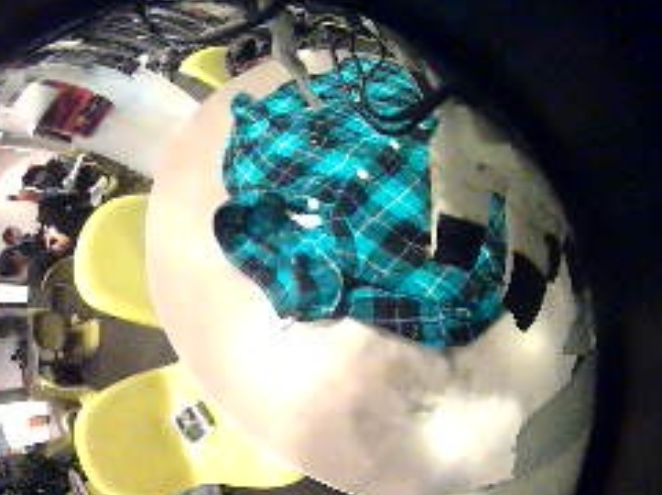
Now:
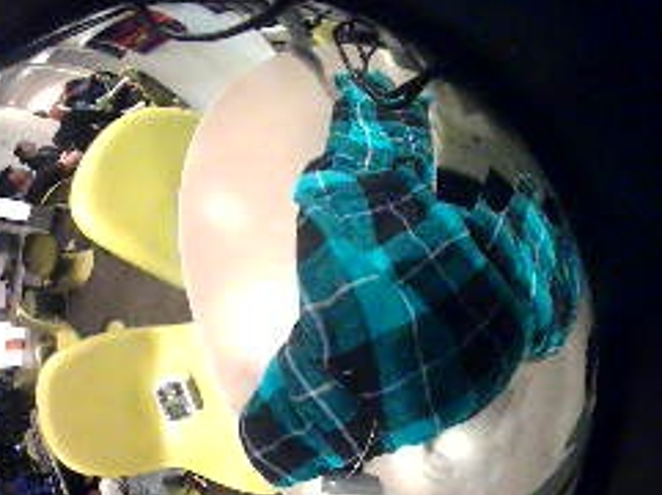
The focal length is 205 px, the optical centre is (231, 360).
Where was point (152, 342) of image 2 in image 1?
[161, 381]
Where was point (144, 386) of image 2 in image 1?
[163, 418]
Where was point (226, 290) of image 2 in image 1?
[183, 319]
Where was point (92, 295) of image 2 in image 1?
[104, 362]
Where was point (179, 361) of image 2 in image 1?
[186, 391]
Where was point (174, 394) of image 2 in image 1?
[189, 418]
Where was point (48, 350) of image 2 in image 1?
[73, 415]
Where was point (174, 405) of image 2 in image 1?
[191, 428]
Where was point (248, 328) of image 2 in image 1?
[197, 336]
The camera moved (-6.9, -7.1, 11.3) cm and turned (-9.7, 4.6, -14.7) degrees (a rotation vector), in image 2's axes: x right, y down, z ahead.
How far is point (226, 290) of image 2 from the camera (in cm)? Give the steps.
In image 1: (183, 319)
Lens distortion: small
With the camera's turn undone = (183, 319) rotated by (9.7, -4.6, 14.7) degrees = (180, 266)
Shift in x = 180 - 226 = -46 px
Pixels from centre = 180 - 231 = -51 px
Depth = (focal length × move right - pixels from centre × move ahead) / shift = (205 × (-6.9) - (-51) × 11.3) / (-46) = (-1414.5 - (-576.3)) / (-46) = -838.2 / (-46) = 18.2 cm
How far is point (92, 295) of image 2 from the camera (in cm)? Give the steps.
In image 1: (104, 362)
Lens distortion: too large to triangulate
Estimated depth ≈ 201.0 cm
